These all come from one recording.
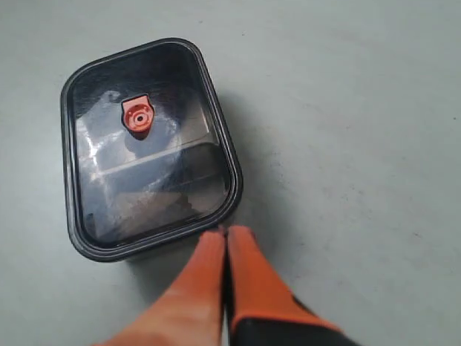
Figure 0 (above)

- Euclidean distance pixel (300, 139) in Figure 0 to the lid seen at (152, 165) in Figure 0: 16.1 cm
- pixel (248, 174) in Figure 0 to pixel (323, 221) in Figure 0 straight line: 8.8 cm
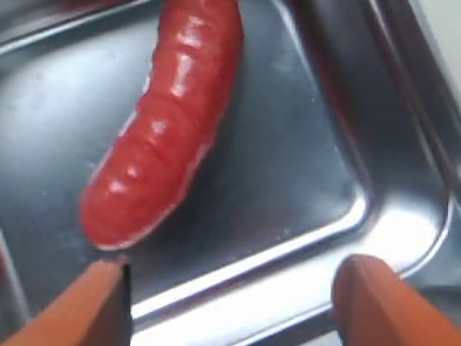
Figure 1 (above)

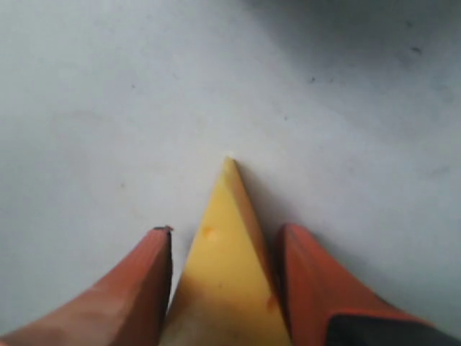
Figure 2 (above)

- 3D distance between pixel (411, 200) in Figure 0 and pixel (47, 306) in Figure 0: 35.7 cm
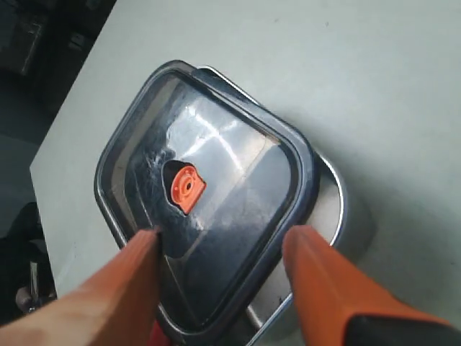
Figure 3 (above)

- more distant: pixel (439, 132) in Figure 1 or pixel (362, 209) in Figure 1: pixel (362, 209) in Figure 1
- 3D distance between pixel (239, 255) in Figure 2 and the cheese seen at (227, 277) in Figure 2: 0.8 cm
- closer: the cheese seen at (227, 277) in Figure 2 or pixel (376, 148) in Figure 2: the cheese seen at (227, 277) in Figure 2
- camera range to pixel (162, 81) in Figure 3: 33.8 cm
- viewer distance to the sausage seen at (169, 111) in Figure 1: 16.7 cm
